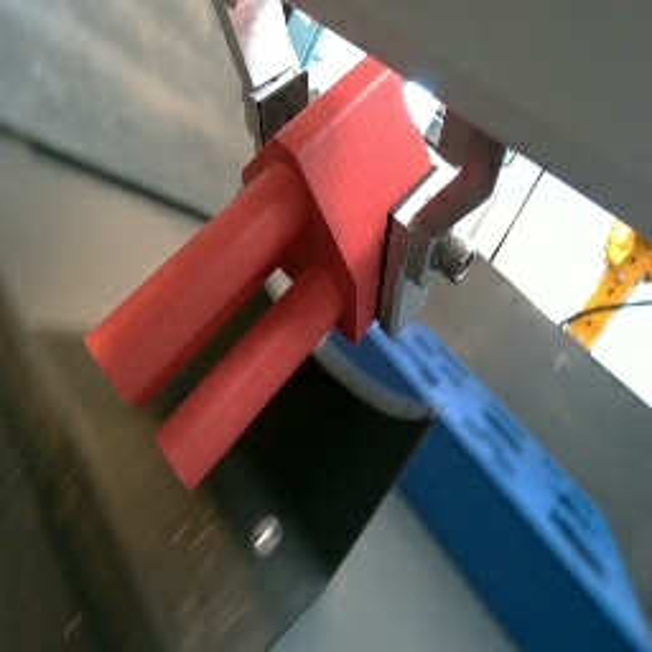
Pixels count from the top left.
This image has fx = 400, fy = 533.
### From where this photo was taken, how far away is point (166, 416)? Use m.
It's roughly 0.162 m from the lens.

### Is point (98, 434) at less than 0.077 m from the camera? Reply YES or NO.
NO

